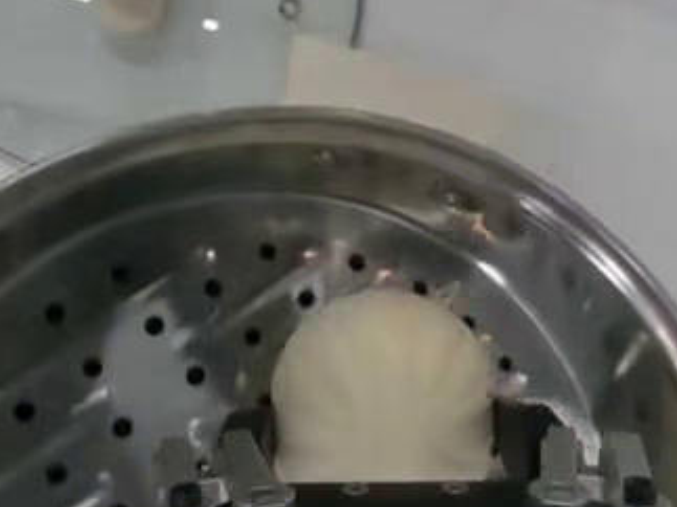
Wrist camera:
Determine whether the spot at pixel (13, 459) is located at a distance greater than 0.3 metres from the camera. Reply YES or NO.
NO

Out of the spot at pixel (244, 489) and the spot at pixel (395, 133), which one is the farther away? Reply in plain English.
Looking at the spot at pixel (244, 489) and the spot at pixel (395, 133), the one further back is the spot at pixel (395, 133).

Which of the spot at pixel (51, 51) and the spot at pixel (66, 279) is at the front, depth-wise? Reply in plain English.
Between the spot at pixel (51, 51) and the spot at pixel (66, 279), the lens is nearest to the spot at pixel (66, 279).

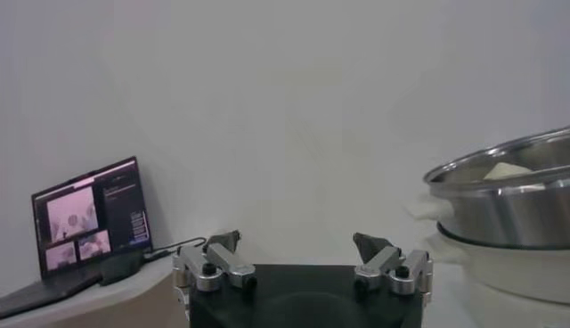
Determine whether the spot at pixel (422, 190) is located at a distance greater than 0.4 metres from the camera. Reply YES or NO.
YES

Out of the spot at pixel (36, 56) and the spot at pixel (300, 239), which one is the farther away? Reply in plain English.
Looking at the spot at pixel (36, 56) and the spot at pixel (300, 239), the one further back is the spot at pixel (36, 56).

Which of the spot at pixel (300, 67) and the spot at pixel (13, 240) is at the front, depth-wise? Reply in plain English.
Between the spot at pixel (300, 67) and the spot at pixel (13, 240), the lens is nearest to the spot at pixel (300, 67).

